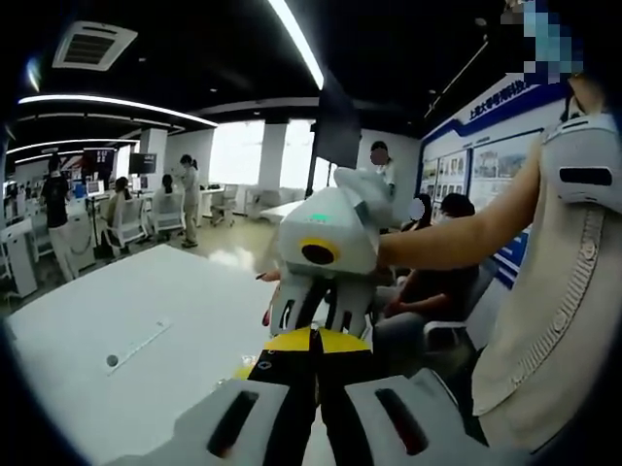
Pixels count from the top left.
the point at (258,308) z distance from camera: 0.64 metres
farther item, the point at (146,235) vs the point at (331,90): the point at (146,235)
camera range to the point at (177,352): 0.37 metres
camera-to-point at (229,240) distance: 3.47 metres
the point at (168,108) observed depth: 3.04 metres
the point at (389,107) depth: 3.14 metres
the point at (258,308) / the point at (229,240) distance: 3.14 metres
